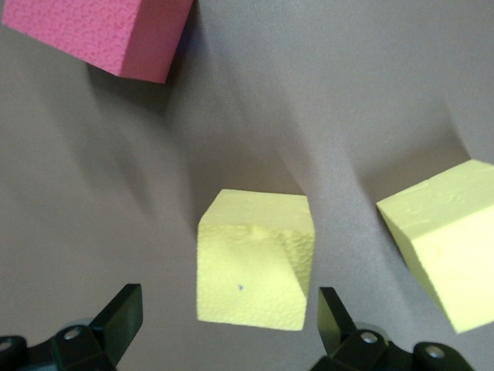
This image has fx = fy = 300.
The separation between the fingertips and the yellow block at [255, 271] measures 2.7 cm.
